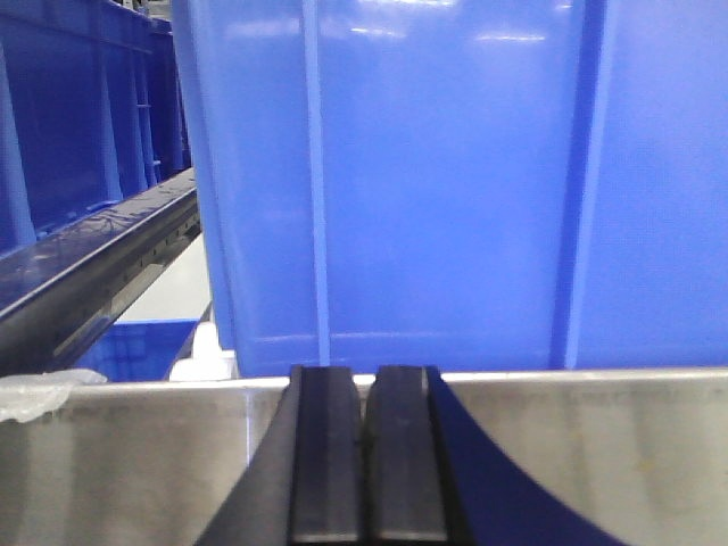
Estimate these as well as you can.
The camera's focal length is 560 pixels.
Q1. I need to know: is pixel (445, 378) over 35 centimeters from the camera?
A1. No

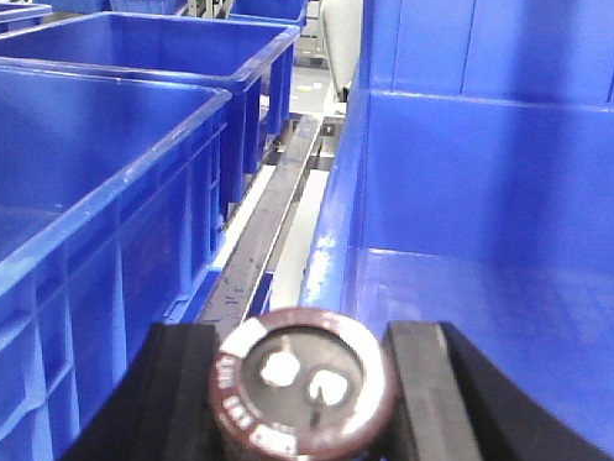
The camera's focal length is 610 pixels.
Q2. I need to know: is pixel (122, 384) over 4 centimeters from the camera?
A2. Yes

